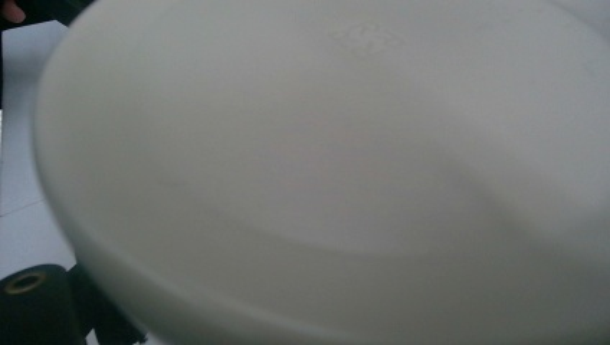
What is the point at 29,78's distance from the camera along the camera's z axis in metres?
0.275

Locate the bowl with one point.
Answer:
(324, 166)

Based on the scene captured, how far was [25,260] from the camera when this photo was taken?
7.16 inches

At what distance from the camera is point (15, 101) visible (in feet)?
0.851

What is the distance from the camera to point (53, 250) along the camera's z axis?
0.611 ft
